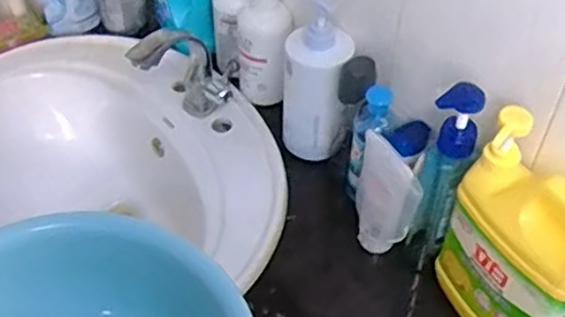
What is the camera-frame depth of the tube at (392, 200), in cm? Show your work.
Edge pixels: (388, 141), (368, 252)
Actual size parallel to the image plane ≈ 12.4 cm
Size in the image = √((388 - 368)² + (252 - 141)²) = 113 px
Focal length ≈ 670 px
Depth = focal length × actual size / size in the image = 670 × 12.4 / 113 = 73.5 cm
